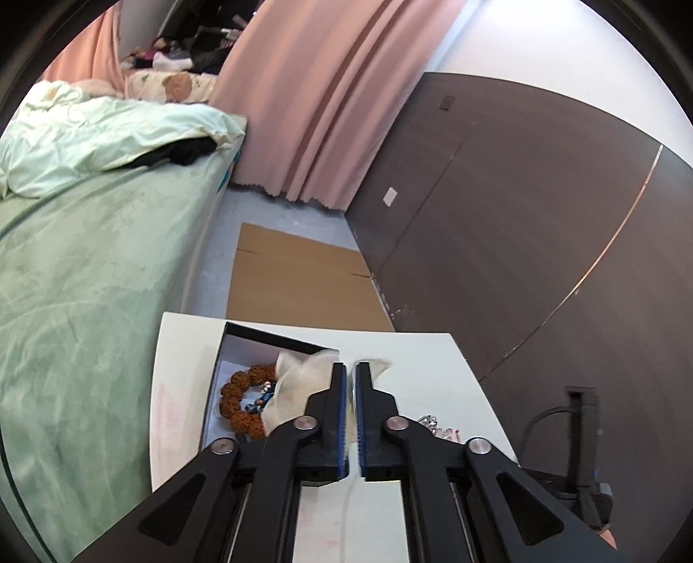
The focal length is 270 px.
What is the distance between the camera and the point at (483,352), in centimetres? 73.2
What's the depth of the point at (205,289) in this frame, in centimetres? 82.6
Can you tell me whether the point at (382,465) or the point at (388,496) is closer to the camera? point at (382,465)
